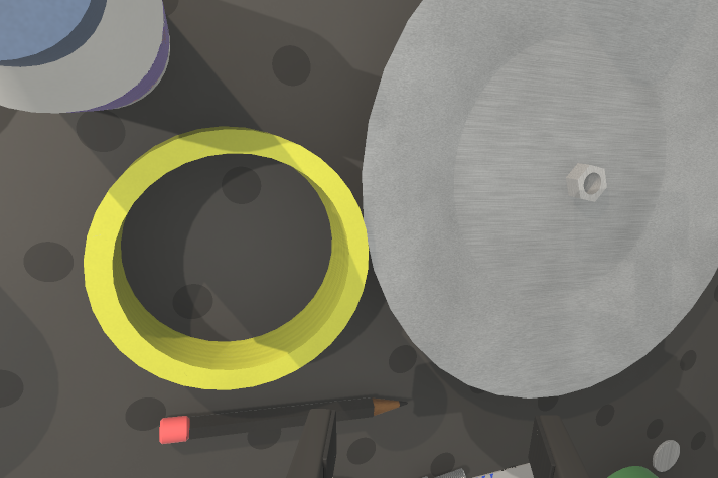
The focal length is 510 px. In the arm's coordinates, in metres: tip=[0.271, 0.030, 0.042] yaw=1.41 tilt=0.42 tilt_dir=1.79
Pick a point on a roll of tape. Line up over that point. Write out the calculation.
Roll of tape: pixel (222, 356)
Going straight down, the gripper lands at: (335, 303)
Gap right in the image ≈ -0.047 m
Gap up in the image ≈ -0.010 m
Image right, in the arm's axes = (cos(yaw), sin(yaw)) = (cos(1.41), sin(1.41)) = (0.160, 0.987)
Image up, in the arm's axes = (-sin(yaw), cos(yaw)) = (-0.987, 0.160)
Move = gap right · image right + gap up · image up = -0.047 · (0.160, 0.987) + (-0.010) · (-0.987, 0.160) = (0.002, -0.048) m
New position = tip + move = (0.271, 0.030) + (0.002, -0.048) = (0.273, -0.018) m
Length of the move = √(0.002² + (-0.048)²) = 0.048 m
Lined up before moving (within 0.02 m)? 0.048 ≥ 0.02, so no
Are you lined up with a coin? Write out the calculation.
Coin: pixel (666, 455)
Going straight down, the gripper lands at: (335, 303)
Gap right in the image ≈ 0.218 m
Gap up in the image ≈ -0.130 m
Image right, in the arm's axes = (cos(yaw), sin(yaw)) = (cos(1.41), sin(1.41)) = (0.160, 0.987)
Image up, in the arm's axes = (-sin(yaw), cos(yaw)) = (-0.987, 0.160)
Move = gap right · image right + gap up · image up = 0.218 · (0.160, 0.987) + (-0.130) · (-0.987, 0.160) = (0.163, 0.194) m
New position = tip + move = (0.271, 0.030) + (0.163, 0.194) = (0.434, 0.224) m
Length of the move = √(0.163² + 0.194²) = 0.253 m
Lined up (within 0.02 m)? 0.253 ≥ 0.02, so no
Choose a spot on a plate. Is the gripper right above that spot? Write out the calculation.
Plate: pixel (509, 154)
Going straight down, the gripper lands at: (335, 303)
Gap right in the image ≈ 0.078 m
Gap up in the image ≈ 0.062 m
Image right, in the arm's axes = (cos(yaw), sin(yaw)) = (cos(1.41), sin(1.41)) = (0.160, 0.987)
Image up, in the arm's axes = (-sin(yaw), cos(yaw)) = (-0.987, 0.160)
Move = gap right · image right + gap up · image up = 0.078 · (0.160, 0.987) + 0.062 · (-0.987, 0.160) = (-0.049, 0.087) m
New position = tip + move = (0.271, 0.030) + (-0.049, 0.087) = (0.222, 0.117) m
Length of the move = √((-0.049)² + 0.087²) = 0.100 m
Lined up (within 0.02 m)? 0.100 ≥ 0.02, so no
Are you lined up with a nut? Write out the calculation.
Nut: pixel (592, 184)
Going straight down, the gripper lands at: (335, 303)
Gap right in the image ≈ 0.125 m
Gap up in the image ≈ 0.049 m
Image right, in the arm's axes = (cos(yaw), sin(yaw)) = (cos(1.41), sin(1.41)) = (0.160, 0.987)
Image up, in the arm's axes = (-sin(yaw), cos(yaw)) = (-0.987, 0.160)
Move = gap right · image right + gap up · image up = 0.125 · (0.160, 0.987) + 0.049 · (-0.987, 0.160) = (-0.028, 0.131) m
New position = tip + move = (0.271, 0.030) + (-0.028, 0.131) = (0.243, 0.161) m
Length of the move = √((-0.028)² + 0.131²) = 0.134 m
Lined up (within 0.02 m)? 0.134 ≥ 0.02, so no
